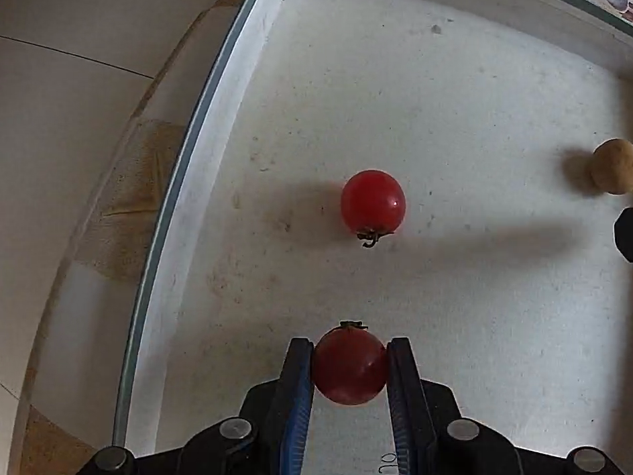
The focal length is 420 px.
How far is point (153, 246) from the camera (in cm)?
10.6
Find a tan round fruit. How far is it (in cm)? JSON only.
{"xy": [615, 166], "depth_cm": 14.2}
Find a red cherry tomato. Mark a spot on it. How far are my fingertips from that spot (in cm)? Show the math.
Where the fingertips would meet: at (349, 351), depth ≈ 13.1 cm
Red cherry tomato: at (349, 367), depth ≈ 10.9 cm
Forward = object depth − fingertip depth = 10.9 − 13.1 = -2.2 cm
Right of the fingertips ≈ 0.0 cm
Down from the fingertips ≈ -0.1 cm
Straight-line distance = √(forward² + right² + down²) = √((-2.2)² + 0.0² + (-0.1)²) = 2.2 cm
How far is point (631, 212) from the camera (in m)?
0.114
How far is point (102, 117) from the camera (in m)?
0.737
